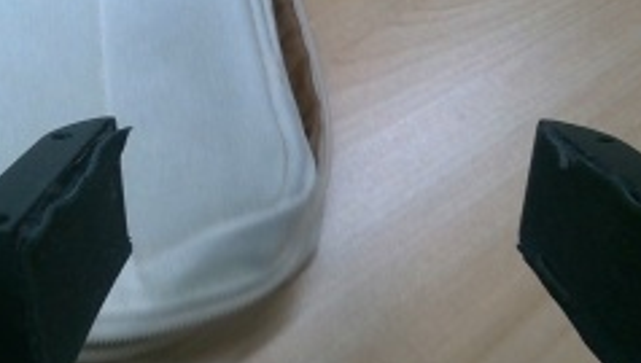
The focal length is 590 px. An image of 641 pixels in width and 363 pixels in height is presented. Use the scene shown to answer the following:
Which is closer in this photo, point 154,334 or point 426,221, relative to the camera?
point 154,334

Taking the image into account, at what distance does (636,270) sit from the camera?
0.267 ft

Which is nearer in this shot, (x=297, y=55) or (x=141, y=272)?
(x=141, y=272)

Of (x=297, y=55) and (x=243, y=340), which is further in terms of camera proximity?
(x=297, y=55)

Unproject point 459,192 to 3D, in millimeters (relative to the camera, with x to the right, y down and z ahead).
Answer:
(45, 3, 195)

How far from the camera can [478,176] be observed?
7.77 inches

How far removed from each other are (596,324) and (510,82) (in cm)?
13.7

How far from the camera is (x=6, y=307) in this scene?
0.230 ft

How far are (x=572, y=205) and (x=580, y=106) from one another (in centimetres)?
13.0

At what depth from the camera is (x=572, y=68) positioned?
0.216m

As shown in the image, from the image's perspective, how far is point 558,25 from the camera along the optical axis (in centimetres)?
22.3

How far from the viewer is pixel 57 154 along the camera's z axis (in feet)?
0.282

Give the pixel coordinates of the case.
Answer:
[122,71]

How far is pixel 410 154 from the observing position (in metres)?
0.199

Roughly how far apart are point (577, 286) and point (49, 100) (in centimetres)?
17.3

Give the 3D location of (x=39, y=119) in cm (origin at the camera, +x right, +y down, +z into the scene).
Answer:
(-9.6, -2.1, 19.3)

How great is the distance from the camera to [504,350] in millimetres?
176

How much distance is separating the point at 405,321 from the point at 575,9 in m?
0.139
